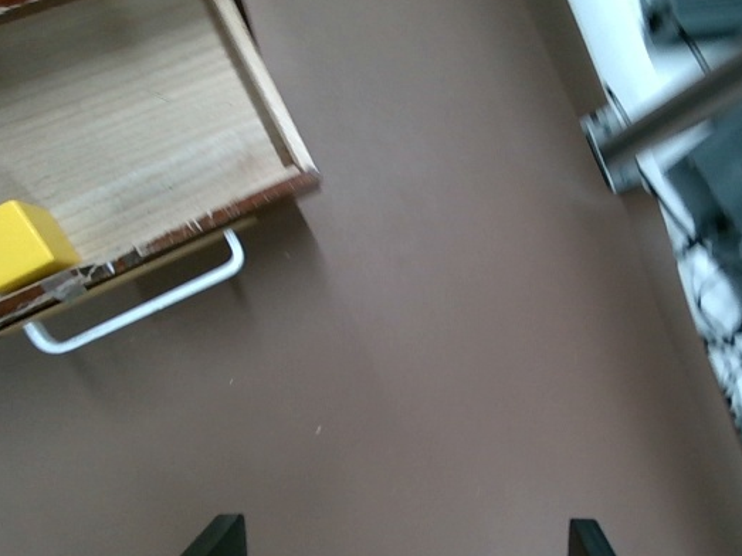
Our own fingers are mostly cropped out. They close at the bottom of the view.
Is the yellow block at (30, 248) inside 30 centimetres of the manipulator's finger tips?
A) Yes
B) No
B)
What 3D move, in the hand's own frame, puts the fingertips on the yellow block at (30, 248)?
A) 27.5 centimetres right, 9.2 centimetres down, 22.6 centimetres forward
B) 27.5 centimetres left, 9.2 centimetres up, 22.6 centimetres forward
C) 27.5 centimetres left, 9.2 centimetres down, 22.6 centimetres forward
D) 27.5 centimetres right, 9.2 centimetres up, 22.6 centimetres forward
B)
